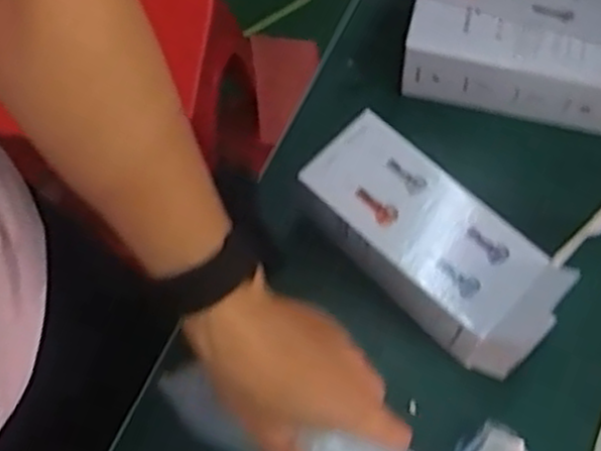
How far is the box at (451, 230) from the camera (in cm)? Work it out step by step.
Opposite edges: (314, 158), (546, 336)
True size ≈ 20.1 cm
Size in the image = √((546 - 314)² + (336 - 158)²) = 292 px
Focal length ≈ 770 px
Distance = focal length · true size / size in the image = 770 · 20.1 / 292 = 53.0 cm
